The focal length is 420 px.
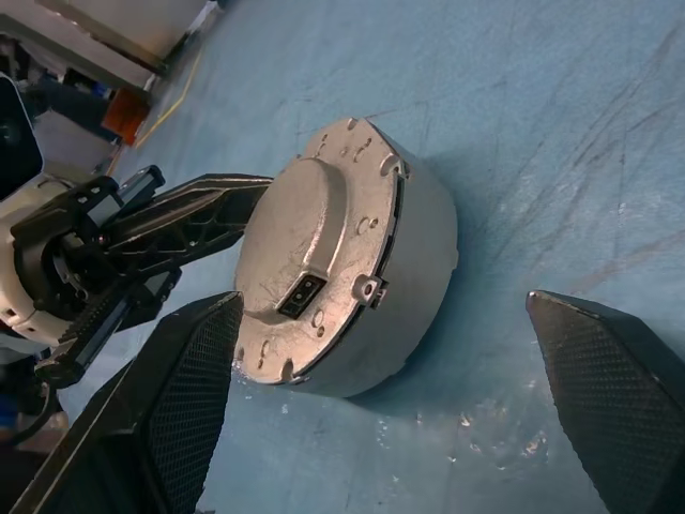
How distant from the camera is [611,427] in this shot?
7.1cm

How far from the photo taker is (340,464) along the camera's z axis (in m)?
0.148

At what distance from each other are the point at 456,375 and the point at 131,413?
3.64 inches

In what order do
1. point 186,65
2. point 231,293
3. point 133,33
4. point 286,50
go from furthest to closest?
point 133,33 → point 186,65 → point 286,50 → point 231,293

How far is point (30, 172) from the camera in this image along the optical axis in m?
0.177

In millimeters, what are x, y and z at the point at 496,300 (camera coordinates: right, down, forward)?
(46, 12, 123)

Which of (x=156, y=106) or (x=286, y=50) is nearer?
(x=286, y=50)

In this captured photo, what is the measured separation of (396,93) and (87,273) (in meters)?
0.157

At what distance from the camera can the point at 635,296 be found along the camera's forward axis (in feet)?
0.317

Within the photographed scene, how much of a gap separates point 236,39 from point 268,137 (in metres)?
0.258

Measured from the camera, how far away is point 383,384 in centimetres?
14.5

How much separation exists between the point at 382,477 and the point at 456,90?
5.64 inches

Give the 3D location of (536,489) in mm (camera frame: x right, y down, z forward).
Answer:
(47, 55, 99)

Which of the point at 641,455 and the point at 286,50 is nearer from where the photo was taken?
the point at 641,455

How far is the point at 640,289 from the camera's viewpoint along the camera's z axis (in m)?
0.096

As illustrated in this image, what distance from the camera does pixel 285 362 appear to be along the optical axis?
0.128 meters

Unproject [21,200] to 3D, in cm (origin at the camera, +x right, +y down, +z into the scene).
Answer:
(-13.0, -2.3, 17.4)

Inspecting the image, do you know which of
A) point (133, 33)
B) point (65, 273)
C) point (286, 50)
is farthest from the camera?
point (133, 33)

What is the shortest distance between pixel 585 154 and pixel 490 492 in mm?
93

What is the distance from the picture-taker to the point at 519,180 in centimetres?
13.0

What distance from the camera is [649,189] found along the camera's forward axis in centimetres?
10.1

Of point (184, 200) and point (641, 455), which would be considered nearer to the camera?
point (641, 455)

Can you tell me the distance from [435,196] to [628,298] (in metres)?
0.056
